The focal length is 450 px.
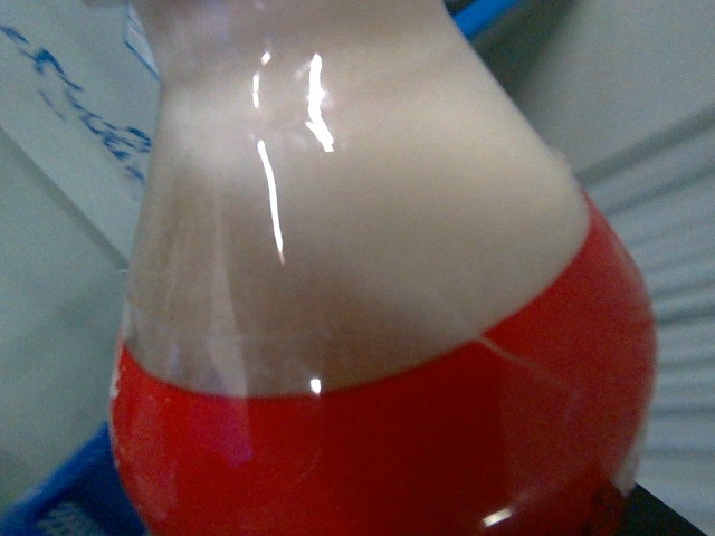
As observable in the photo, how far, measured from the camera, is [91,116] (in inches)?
21.93
